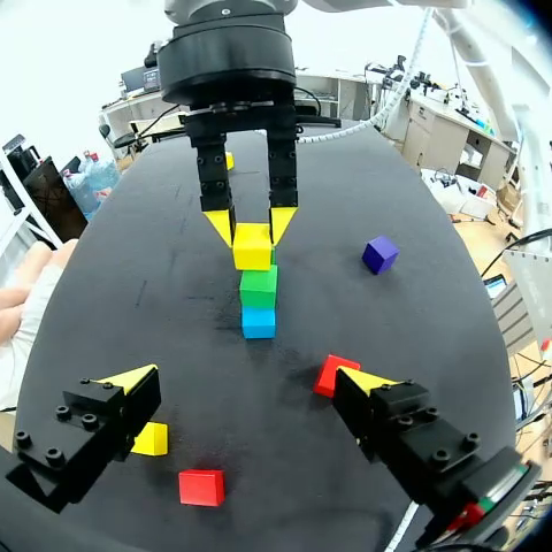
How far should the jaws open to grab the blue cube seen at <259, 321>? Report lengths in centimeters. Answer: 3.0 centimeters.
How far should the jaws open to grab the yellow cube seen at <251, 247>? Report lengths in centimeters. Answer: 3.1 centimeters.
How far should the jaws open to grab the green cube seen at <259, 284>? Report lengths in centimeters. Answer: 3.0 centimeters.
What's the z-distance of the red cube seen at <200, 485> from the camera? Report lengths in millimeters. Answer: 137 millimeters.
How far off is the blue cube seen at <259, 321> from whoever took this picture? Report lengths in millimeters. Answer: 217 millimeters.
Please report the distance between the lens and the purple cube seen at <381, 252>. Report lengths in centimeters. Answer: 24.7 centimeters.
